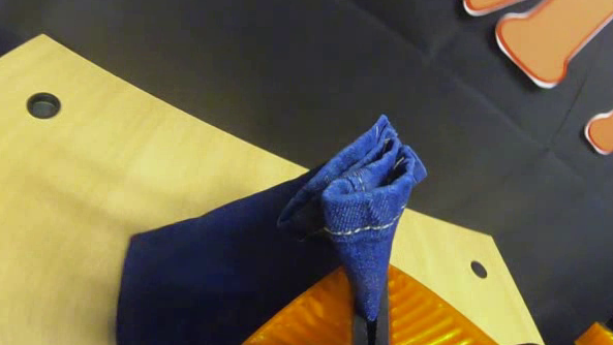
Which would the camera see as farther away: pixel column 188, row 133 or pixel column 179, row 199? pixel column 188, row 133
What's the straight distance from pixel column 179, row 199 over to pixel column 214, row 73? 22.1 cm
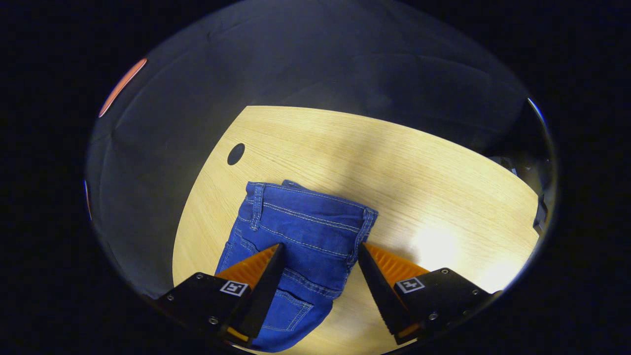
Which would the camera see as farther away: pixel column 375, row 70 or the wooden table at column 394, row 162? pixel column 375, row 70
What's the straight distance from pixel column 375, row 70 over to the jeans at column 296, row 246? 59.6 cm
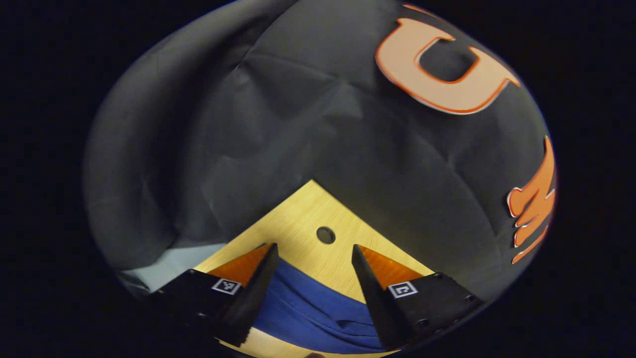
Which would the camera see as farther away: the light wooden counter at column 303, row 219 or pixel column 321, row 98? the light wooden counter at column 303, row 219
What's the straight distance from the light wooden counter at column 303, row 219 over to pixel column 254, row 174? 26.0 cm
